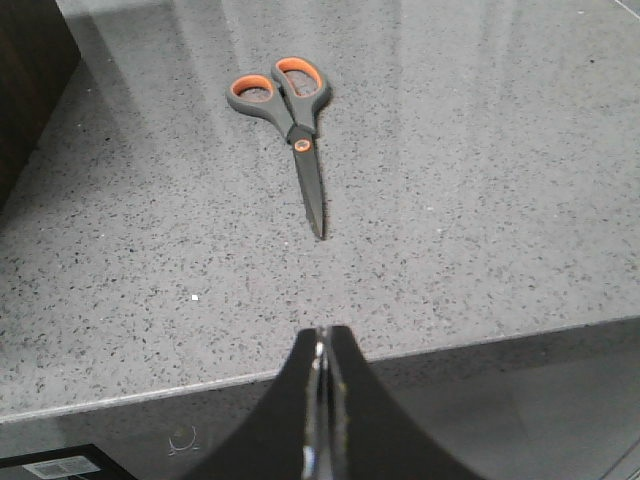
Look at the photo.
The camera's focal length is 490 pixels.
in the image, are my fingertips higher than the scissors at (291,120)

no

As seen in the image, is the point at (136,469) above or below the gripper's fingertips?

below

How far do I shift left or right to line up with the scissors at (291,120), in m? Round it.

0.02 metres to the left

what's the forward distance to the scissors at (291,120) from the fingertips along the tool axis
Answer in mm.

261 millimetres

